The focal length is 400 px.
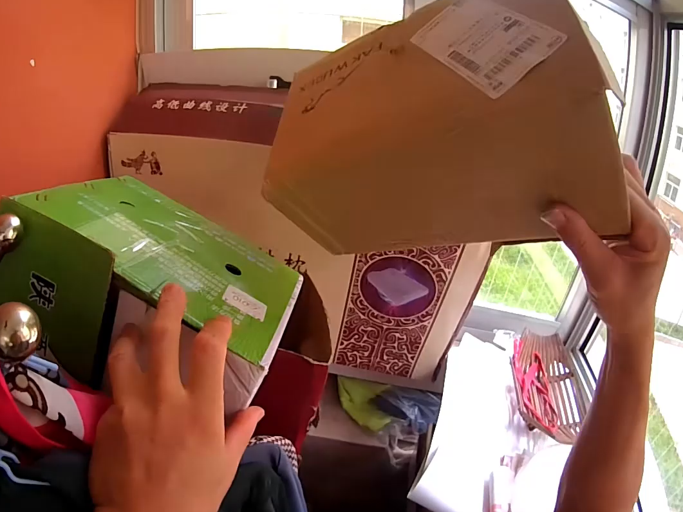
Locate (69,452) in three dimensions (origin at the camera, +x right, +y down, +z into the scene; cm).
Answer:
(-16.1, 11.8, 17.5)

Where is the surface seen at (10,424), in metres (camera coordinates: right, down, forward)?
(-0.183, 0.091, 0.148)

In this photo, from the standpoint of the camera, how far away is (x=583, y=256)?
0.785 feet

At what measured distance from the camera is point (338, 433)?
0.88 m

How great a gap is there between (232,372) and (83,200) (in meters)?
0.21

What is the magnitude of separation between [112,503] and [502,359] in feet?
2.64

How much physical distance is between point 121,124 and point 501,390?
0.87 m

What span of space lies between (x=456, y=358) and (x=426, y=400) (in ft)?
0.64

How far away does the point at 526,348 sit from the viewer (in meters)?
0.76

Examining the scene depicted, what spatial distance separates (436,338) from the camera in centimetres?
73.4

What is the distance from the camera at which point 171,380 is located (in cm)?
20.9

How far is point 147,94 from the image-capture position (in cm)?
63.2

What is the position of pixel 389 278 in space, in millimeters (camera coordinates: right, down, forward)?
(83, 36, 672)

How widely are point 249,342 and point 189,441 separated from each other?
9.7 cm

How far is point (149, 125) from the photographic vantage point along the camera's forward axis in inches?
22.93

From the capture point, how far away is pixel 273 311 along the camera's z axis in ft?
1.10

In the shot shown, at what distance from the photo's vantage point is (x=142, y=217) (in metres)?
0.34
